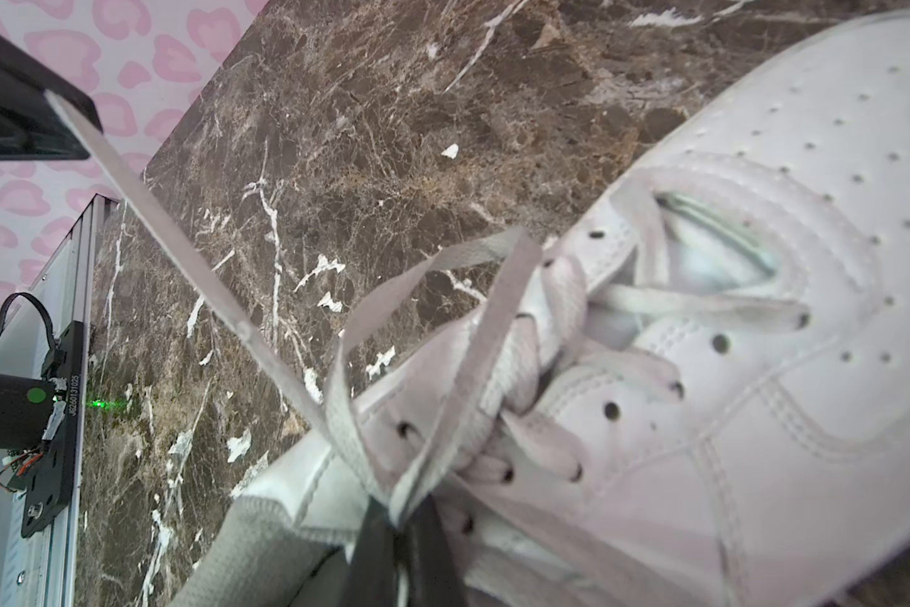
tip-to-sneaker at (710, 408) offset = right 6.4cm, then up 2.6cm, then forward 0.3cm
